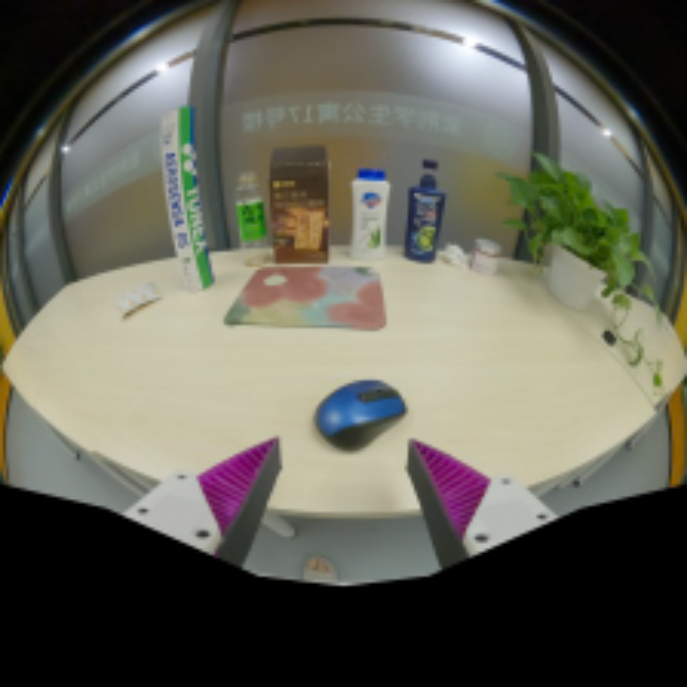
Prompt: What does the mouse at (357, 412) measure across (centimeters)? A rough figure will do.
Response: 5 centimeters

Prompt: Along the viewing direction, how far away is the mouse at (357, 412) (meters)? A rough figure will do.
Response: 0.24 meters

